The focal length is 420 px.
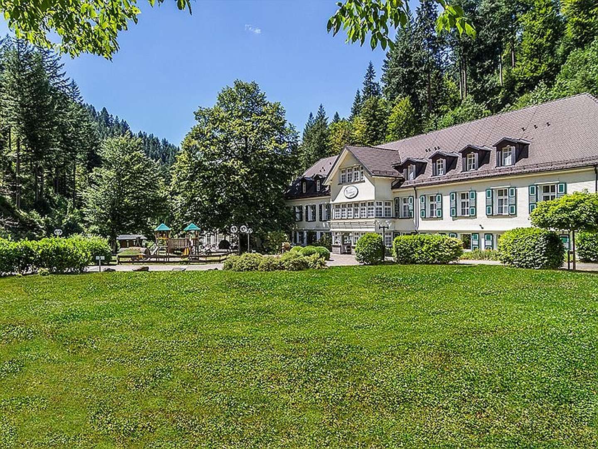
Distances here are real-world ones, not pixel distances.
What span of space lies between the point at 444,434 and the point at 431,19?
6384 cm

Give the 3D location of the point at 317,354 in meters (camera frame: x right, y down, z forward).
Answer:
(0.33, 2.24, 7.24)

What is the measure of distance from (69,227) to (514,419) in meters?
37.2

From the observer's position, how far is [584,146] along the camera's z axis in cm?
2078

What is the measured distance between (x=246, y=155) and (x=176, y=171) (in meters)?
5.90

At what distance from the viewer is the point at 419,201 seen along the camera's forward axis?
28578 millimetres

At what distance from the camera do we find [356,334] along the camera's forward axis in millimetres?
8180

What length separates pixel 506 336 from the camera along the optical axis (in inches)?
306

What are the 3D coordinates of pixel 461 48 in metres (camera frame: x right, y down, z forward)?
(22.55, -24.33, 57.91)

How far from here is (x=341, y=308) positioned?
33.0 feet

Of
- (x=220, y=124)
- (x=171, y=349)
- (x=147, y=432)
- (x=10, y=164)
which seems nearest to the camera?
(x=147, y=432)

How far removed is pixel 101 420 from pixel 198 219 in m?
29.1

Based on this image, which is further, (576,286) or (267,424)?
(576,286)

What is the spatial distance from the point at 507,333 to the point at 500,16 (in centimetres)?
6002

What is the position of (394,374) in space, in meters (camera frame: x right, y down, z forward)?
(1.46, 2.30, 6.42)

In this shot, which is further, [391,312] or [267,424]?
[391,312]

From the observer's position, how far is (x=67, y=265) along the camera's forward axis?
1554 cm

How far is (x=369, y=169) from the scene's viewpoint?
1176 inches

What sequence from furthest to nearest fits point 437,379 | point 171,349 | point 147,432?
point 171,349 > point 437,379 > point 147,432

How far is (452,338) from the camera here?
7.75 metres

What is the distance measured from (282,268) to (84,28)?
1219 cm

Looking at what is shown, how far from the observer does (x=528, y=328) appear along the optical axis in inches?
321

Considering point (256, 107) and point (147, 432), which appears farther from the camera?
point (256, 107)
